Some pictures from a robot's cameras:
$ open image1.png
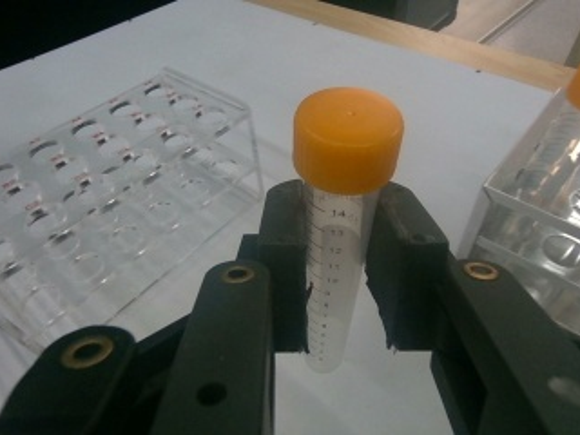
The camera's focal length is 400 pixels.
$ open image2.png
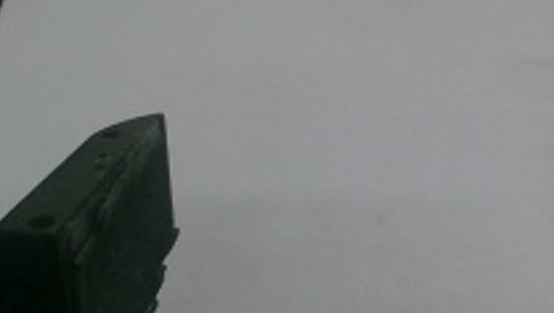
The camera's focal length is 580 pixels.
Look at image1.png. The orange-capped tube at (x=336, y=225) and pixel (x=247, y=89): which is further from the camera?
pixel (x=247, y=89)
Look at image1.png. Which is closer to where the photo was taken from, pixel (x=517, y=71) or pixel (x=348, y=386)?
pixel (x=348, y=386)
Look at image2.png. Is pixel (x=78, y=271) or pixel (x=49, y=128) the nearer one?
pixel (x=78, y=271)
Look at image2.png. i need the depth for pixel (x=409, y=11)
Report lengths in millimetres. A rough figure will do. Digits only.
308
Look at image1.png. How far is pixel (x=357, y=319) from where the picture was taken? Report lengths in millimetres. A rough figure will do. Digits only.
208
